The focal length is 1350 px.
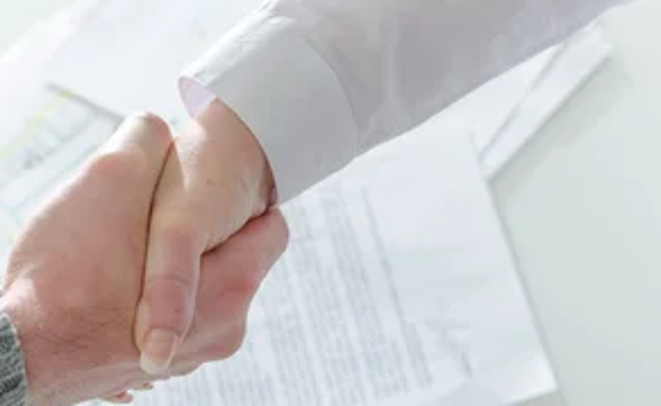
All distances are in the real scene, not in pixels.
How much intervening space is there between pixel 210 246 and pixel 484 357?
0.20 metres

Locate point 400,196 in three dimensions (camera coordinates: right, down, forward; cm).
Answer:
(5, 0, 99)

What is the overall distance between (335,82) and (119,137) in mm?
147

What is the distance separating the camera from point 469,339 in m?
0.92

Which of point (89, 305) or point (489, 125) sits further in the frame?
point (489, 125)

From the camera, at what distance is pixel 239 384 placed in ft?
3.00

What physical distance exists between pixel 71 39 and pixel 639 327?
1.59ft

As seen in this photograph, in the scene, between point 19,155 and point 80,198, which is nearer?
point 80,198

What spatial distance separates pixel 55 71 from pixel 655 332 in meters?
0.49

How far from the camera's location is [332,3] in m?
0.89

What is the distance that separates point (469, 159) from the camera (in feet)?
3.30

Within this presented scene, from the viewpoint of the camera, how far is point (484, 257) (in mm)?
959

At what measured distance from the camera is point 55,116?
41.1 inches

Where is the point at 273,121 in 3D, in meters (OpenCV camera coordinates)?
(-0.04, -0.05, 0.88)

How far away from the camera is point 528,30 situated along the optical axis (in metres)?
0.95

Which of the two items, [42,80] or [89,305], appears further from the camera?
[42,80]

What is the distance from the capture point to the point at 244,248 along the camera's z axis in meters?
0.88

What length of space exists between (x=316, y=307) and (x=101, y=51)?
286 millimetres

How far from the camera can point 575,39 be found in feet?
3.44

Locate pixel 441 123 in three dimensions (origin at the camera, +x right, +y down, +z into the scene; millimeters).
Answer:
(83, -59, 1030)

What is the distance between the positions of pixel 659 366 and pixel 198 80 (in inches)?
14.1
